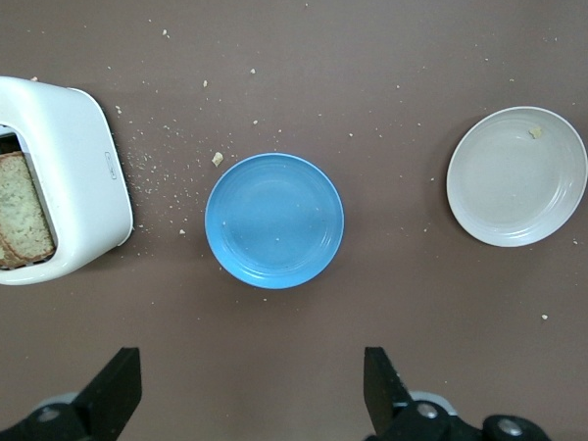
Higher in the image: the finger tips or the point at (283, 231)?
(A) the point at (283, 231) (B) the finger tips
(A) the point at (283, 231)
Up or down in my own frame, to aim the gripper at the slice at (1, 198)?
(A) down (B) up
(B) up
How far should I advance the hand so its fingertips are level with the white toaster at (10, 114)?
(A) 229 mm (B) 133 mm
(A) 229 mm
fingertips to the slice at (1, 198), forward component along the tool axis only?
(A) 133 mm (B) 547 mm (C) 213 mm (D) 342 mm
(C) 213 mm
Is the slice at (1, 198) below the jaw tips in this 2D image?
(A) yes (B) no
(B) no
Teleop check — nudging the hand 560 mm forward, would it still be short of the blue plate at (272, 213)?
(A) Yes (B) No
(B) No
